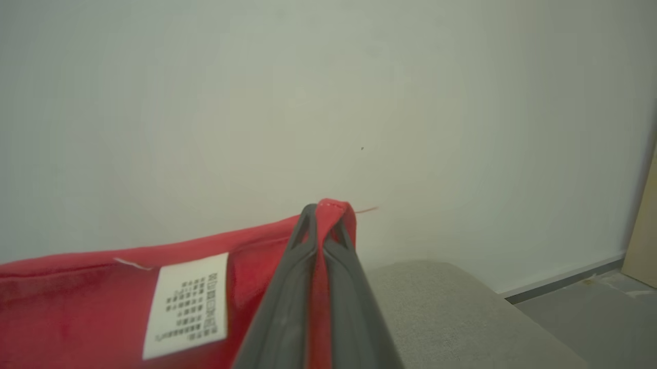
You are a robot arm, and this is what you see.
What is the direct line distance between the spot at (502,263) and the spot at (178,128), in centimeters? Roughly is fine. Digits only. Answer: 83
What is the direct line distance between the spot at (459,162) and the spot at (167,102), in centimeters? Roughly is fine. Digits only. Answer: 59
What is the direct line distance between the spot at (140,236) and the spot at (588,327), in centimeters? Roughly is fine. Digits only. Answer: 111
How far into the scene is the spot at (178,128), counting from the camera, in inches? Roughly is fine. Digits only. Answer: 17
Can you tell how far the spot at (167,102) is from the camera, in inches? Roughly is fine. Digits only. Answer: 17
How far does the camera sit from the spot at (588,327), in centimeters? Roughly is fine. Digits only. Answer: 64
